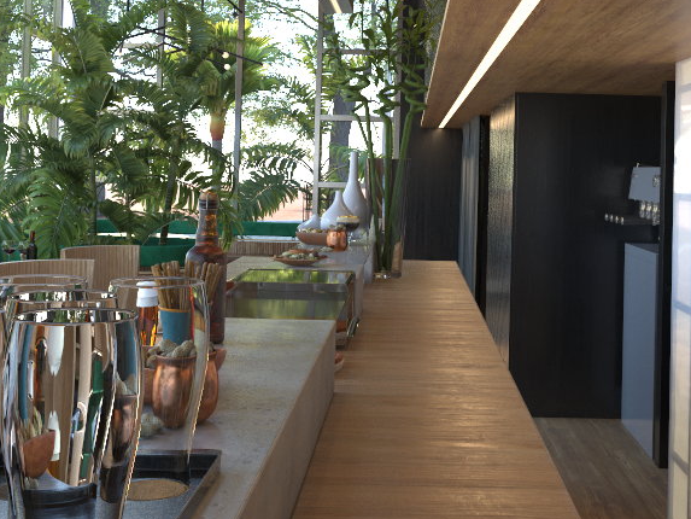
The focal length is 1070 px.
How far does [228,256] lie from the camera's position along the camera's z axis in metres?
12.6

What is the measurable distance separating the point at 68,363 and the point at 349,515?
793 millimetres

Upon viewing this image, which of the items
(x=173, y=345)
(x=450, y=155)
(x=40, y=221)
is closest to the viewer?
(x=173, y=345)

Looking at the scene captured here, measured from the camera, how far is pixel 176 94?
9.51 metres

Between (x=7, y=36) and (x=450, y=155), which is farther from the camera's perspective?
(x=450, y=155)

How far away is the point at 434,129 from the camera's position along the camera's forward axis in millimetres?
12714

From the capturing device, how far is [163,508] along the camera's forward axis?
1.06 metres

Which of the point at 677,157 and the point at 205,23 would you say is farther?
the point at 205,23

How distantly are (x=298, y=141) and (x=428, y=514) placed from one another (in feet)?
38.3

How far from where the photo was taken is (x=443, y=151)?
1273cm

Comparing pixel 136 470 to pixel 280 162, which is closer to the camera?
pixel 136 470

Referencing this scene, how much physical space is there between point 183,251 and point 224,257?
716 centimetres

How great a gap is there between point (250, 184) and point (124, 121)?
169 inches

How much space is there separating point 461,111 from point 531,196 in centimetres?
254

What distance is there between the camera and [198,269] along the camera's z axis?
1.80m

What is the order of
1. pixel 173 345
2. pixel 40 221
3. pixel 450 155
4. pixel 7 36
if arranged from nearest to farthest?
pixel 173 345, pixel 40 221, pixel 7 36, pixel 450 155

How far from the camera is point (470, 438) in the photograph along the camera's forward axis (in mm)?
1946

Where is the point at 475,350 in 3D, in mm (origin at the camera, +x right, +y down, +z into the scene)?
(348, 240, 2869)

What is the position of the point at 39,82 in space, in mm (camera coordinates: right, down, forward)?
(-2877, -1672, 10230)

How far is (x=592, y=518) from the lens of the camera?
4841mm

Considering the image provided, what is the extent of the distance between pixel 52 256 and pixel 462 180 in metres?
4.77

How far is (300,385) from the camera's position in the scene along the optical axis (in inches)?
64.6

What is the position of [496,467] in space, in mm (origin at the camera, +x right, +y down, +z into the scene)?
(245, 333, 1763)
